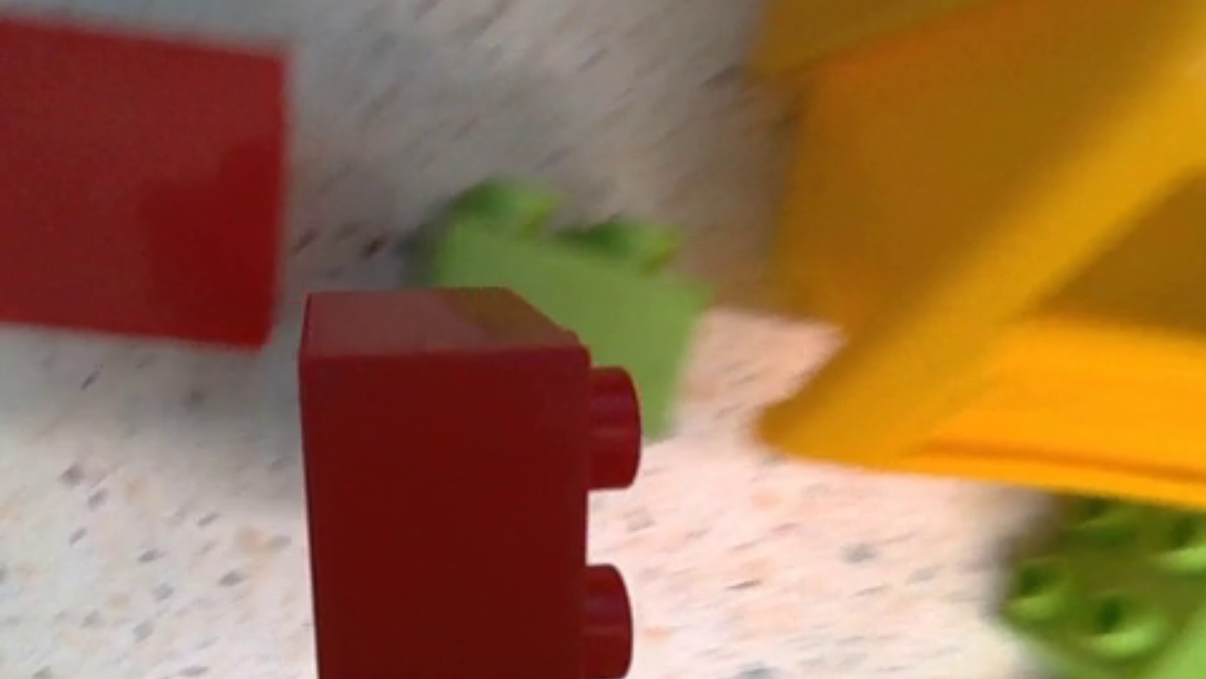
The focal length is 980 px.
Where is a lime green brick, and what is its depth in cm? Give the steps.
Position in the image: (594, 277)
Edge pixels: (462, 196), (685, 350)
Span in pixels = sqrt((685 - 462)^2 + (350 - 196)^2) = 271 px
Real span ≈ 3.1 cm
Distance from the camera = focal length * real span / span in pixels = 980 * 3.1 / 271 = 11.2 cm
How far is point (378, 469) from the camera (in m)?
0.066
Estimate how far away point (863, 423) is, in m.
0.111
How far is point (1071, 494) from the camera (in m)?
0.160
